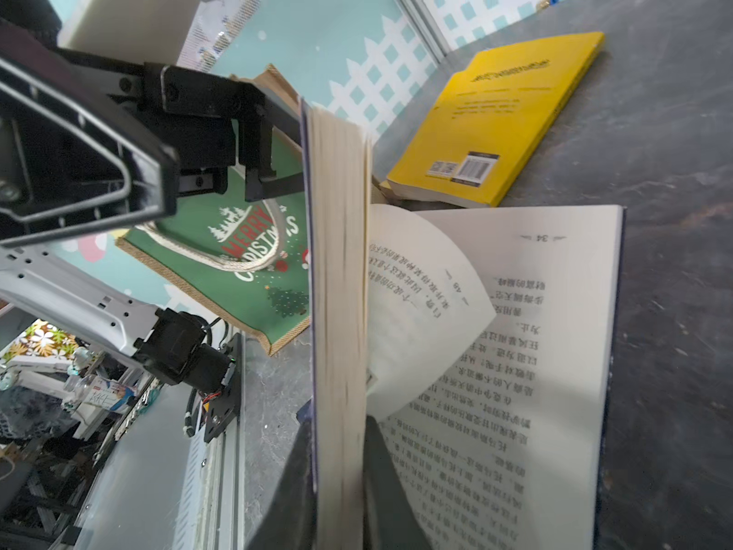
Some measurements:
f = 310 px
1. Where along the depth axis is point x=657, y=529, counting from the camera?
0.14 m
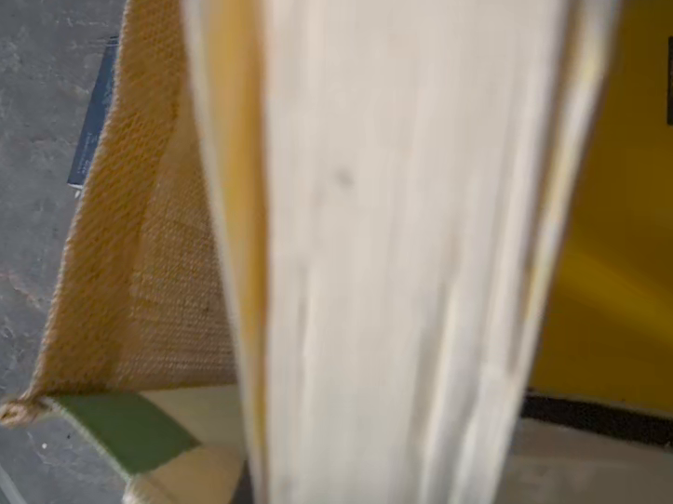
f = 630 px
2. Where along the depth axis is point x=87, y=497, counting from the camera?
0.50 m
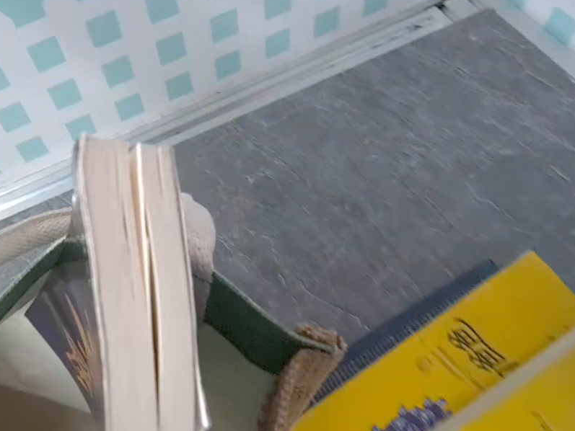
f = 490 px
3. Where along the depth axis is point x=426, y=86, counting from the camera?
0.51 m
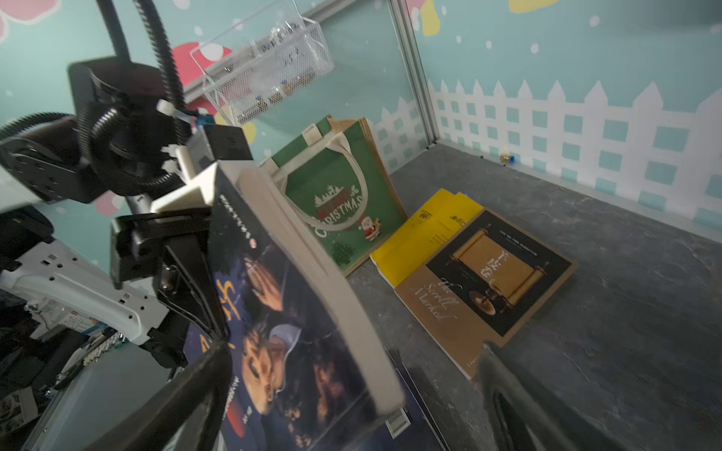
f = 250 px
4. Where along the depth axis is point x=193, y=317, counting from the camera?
0.20 m
